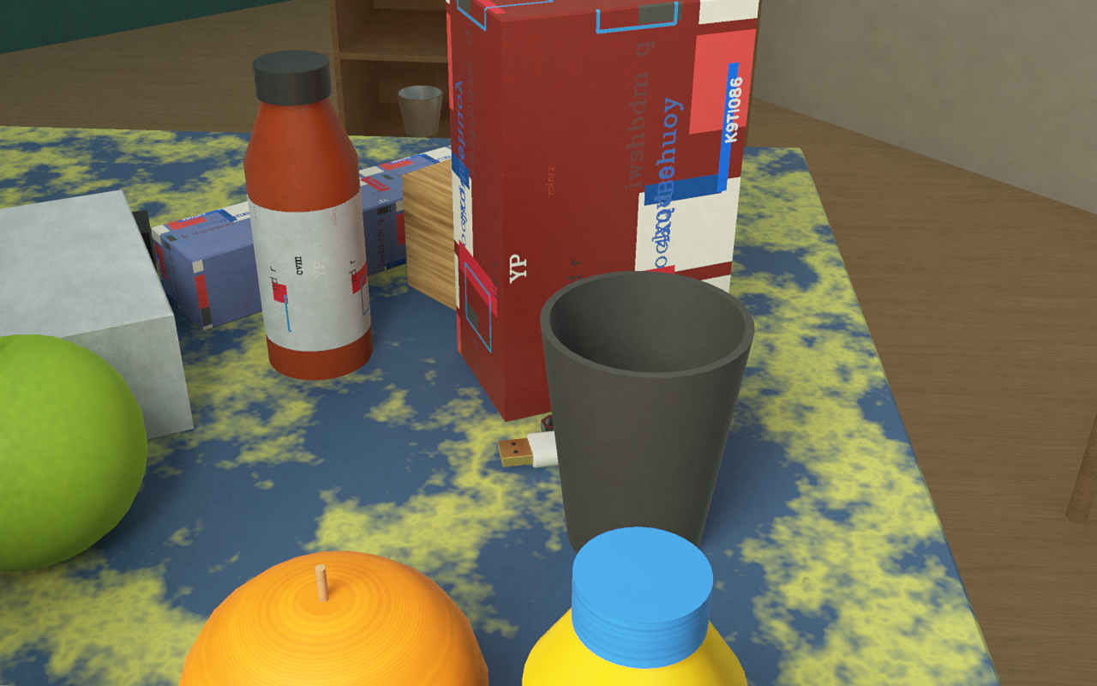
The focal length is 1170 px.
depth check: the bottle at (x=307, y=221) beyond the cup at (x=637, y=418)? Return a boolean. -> True
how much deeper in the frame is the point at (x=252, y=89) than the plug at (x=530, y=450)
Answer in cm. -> 271.0cm.
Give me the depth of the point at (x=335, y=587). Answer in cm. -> 29.4cm.
